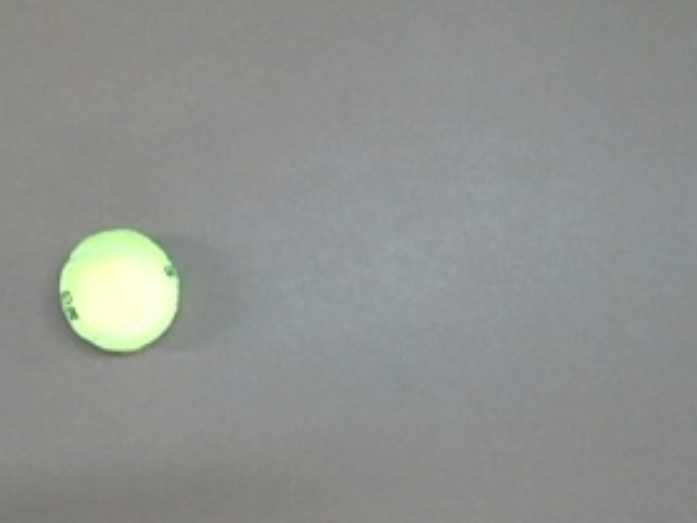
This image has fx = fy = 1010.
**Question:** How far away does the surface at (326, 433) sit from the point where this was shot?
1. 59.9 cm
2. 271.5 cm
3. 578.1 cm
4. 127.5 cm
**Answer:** 1

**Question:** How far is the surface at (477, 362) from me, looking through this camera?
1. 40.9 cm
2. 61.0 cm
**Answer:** 2

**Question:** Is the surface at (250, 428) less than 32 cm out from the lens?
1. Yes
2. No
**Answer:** 2

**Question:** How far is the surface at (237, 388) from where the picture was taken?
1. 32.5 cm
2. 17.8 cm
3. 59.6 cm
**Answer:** 3

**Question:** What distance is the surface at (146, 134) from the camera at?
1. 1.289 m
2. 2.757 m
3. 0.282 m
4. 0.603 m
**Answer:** 4

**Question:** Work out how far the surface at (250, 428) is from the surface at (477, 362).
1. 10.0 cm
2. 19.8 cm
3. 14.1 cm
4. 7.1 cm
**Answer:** 3

